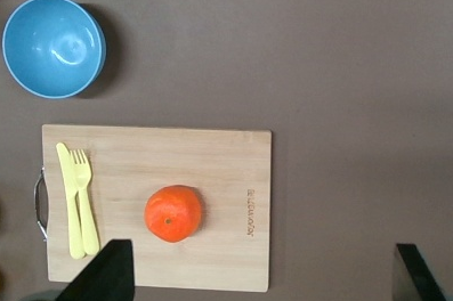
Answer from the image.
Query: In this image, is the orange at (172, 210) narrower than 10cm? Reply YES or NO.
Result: YES.
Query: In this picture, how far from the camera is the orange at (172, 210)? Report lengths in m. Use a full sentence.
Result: The orange at (172, 210) is at a depth of 0.580m.
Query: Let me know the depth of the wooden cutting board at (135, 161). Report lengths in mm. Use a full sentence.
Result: Relative to the camera, the wooden cutting board at (135, 161) sits at a depth of 631mm.
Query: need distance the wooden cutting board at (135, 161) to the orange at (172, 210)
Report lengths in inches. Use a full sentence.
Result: The actual distance between the wooden cutting board at (135, 161) and the orange at (172, 210) is close to 4.0in.
